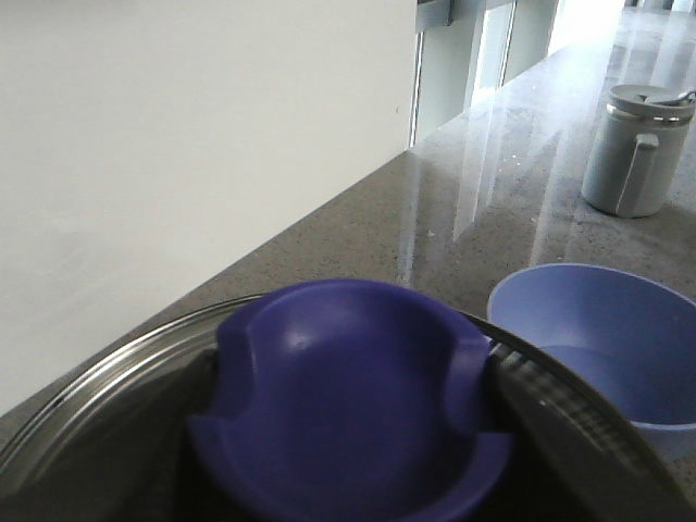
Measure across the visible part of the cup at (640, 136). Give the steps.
True span ≈ 14.7 cm
Endpoints: (615, 214), (656, 87)
Span in pixels = √((656 - 615)² + (214 - 87)²) = 133 px
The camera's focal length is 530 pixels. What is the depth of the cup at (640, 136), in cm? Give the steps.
Distance = focal length × true span / span in pixels = 530 × 14.7 / 133 = 58.6 cm
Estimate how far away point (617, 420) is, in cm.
15.3
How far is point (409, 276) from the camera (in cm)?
48.1
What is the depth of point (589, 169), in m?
0.624
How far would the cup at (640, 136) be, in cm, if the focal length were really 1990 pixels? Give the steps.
Distance = focal length × true span / span in pixels = 1990 × 14.7 / 133 = 219.9 cm
